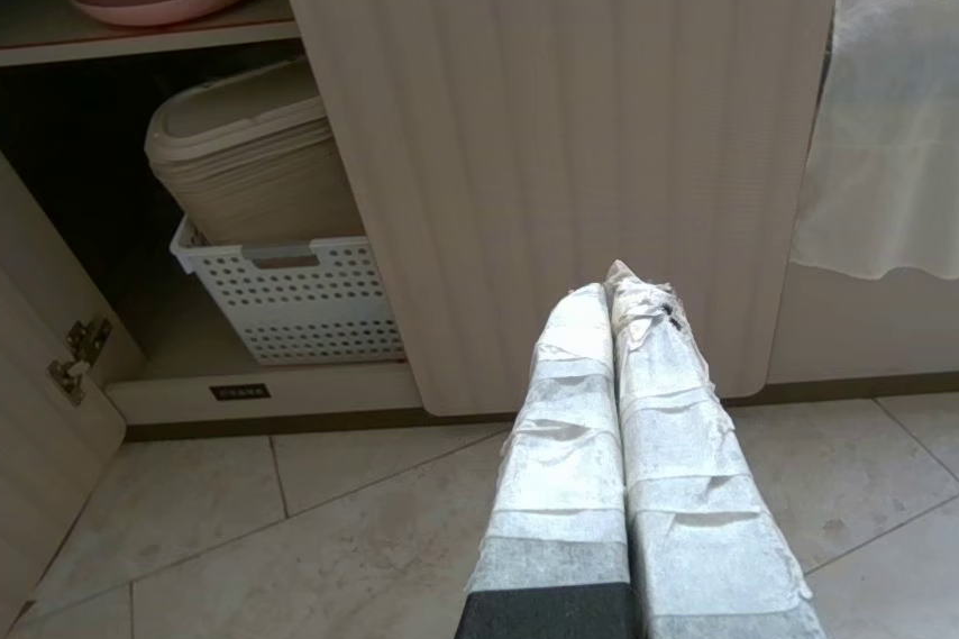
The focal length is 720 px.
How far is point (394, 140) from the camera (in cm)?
61.4
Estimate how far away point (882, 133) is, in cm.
61.8
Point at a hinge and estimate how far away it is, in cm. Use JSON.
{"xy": [85, 339], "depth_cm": 83.6}
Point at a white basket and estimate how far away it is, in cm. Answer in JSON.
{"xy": [295, 291], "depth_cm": 82.7}
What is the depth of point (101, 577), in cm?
81.6
